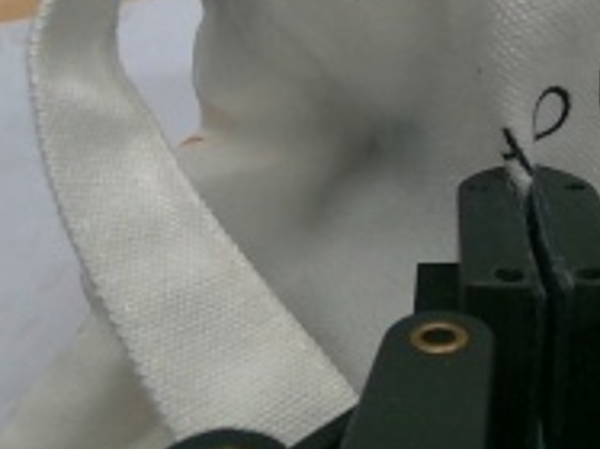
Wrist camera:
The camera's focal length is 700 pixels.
closer one? the surface at (43, 405) / the surface at (181, 101)
Answer in JSON.

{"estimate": "surface at (43, 405)"}

Along the viewing direction, how far away is the surface at (133, 65), in meters? Answer in JSON.

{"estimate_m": 0.373}

I need to know which is nearer the camera, the surface at (149, 91) or the surface at (56, 428). Answer in JSON.

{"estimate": "surface at (56, 428)"}

Give me the depth of the surface at (49, 322). (Unit: meters) Answer in JSON.

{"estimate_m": 0.278}

What's the camera's distance to the surface at (511, 271), in meters? Answer in JSON.

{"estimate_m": 0.079}

Estimate, in the real 3D scene, the distance from the surface at (133, 65) to the surface at (181, 101). (Unit: meters) Answer in JSON.

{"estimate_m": 0.038}

The surface at (511, 271) to the surface at (43, 405), how far, in meters? Answer in JSON.

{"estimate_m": 0.187}

